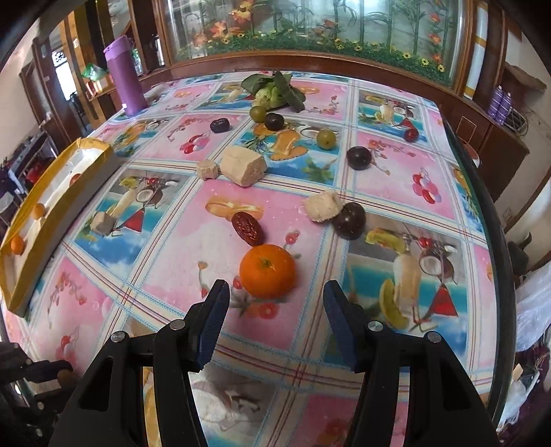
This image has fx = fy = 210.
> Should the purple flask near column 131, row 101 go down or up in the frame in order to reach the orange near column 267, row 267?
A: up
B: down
B: down
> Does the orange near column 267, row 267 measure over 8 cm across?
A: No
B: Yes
A: No
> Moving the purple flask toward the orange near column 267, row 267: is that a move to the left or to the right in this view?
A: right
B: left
A: right
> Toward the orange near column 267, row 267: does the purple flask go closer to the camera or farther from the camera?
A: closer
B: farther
A: closer
